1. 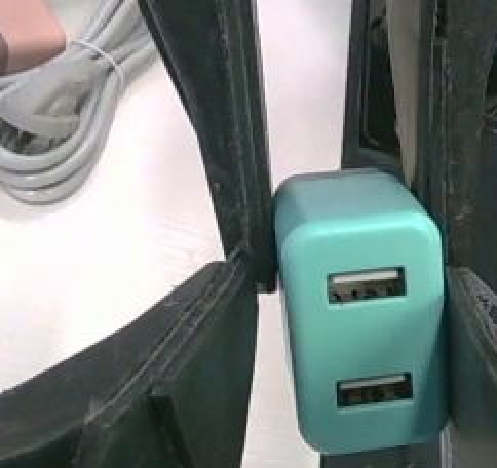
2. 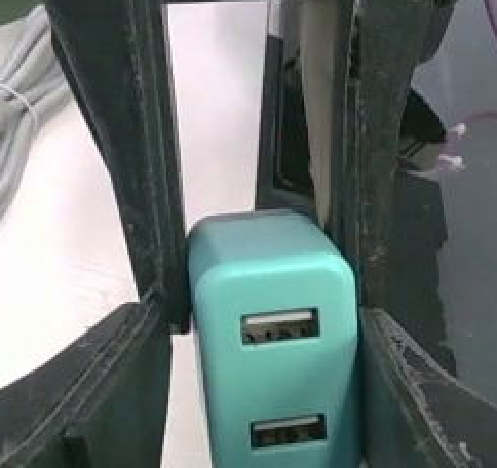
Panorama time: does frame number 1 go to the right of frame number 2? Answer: no
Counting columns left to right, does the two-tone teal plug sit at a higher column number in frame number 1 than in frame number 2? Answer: yes
